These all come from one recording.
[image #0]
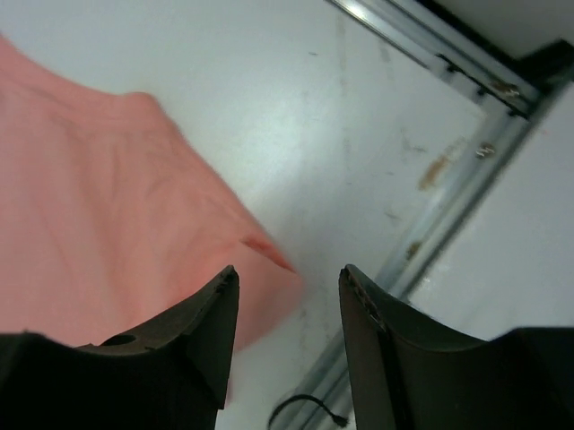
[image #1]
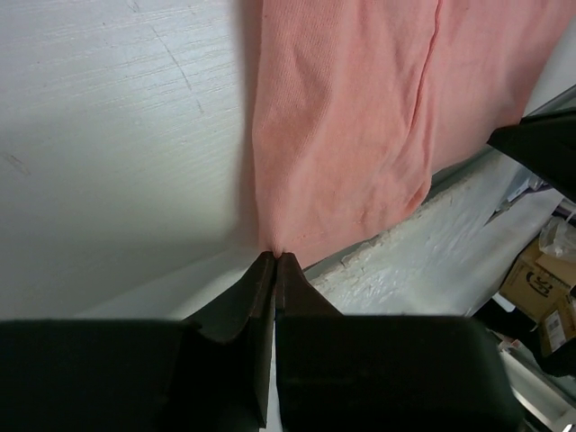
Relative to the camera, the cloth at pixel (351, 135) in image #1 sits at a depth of 5.5 in.
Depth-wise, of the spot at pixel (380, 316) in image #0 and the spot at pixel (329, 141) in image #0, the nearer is the spot at pixel (380, 316) in image #0.
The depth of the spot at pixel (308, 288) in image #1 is 3.9 in.
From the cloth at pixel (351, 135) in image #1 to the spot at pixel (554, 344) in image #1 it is 32.6 in.
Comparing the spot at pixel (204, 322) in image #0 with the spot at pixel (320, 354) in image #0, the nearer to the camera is the spot at pixel (204, 322) in image #0.
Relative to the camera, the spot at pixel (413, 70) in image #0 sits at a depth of 9.7 in.
